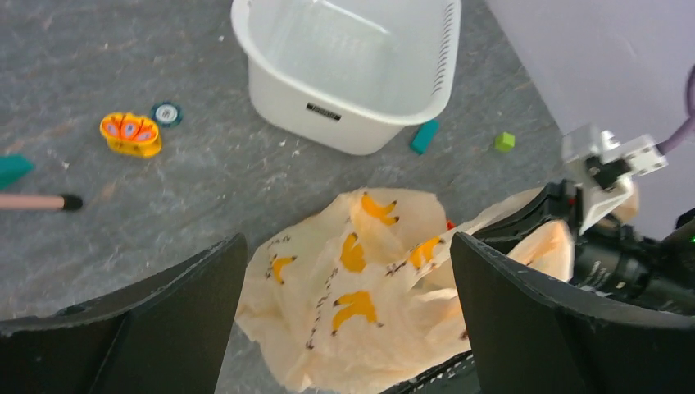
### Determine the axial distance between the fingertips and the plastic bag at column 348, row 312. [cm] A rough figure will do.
2 cm.

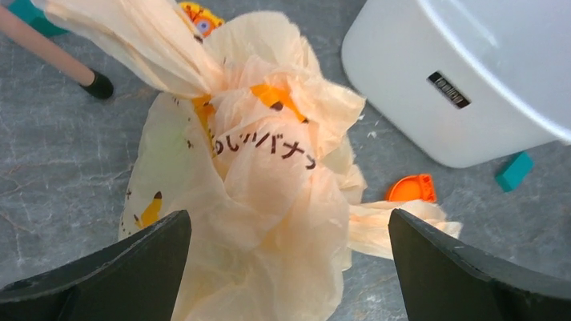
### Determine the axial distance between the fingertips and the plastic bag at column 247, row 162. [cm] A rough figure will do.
3 cm.

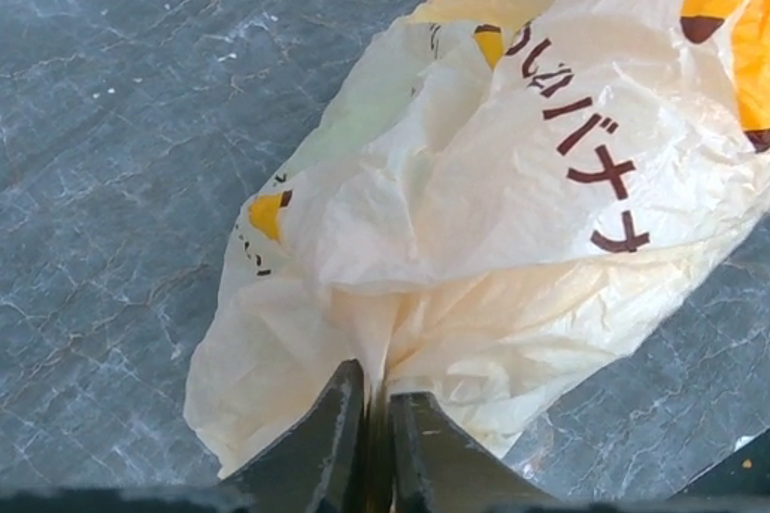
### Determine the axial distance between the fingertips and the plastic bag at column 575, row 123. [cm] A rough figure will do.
2 cm.

